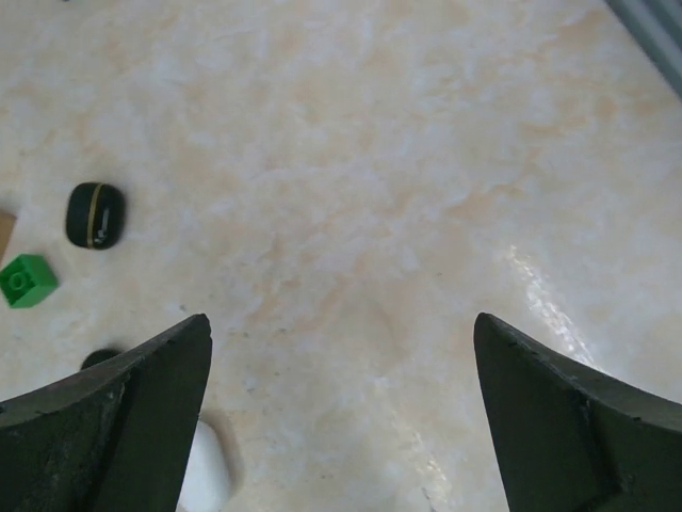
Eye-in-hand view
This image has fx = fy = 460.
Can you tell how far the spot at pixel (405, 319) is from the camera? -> 326 mm
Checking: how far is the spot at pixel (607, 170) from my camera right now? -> 304 mm
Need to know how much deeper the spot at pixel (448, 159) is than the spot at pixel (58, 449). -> 257 mm
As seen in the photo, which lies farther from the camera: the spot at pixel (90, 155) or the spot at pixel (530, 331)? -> the spot at pixel (90, 155)
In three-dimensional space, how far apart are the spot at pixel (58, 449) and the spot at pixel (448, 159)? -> 300 mm
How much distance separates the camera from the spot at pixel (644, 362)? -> 290 mm
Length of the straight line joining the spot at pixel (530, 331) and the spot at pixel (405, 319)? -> 85 mm
